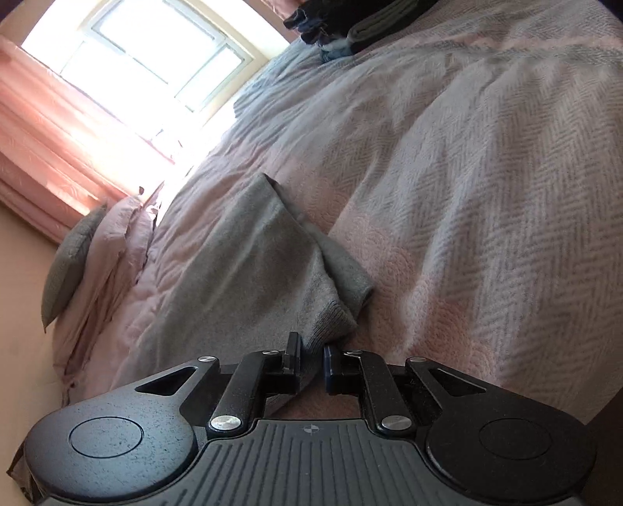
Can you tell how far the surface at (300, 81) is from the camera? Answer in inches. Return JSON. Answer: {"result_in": 21.0}
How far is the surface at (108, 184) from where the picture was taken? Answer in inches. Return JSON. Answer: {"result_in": 58.7}
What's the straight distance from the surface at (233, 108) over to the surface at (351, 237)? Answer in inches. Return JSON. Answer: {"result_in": 41.1}
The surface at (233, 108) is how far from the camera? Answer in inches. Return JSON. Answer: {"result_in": 38.5}
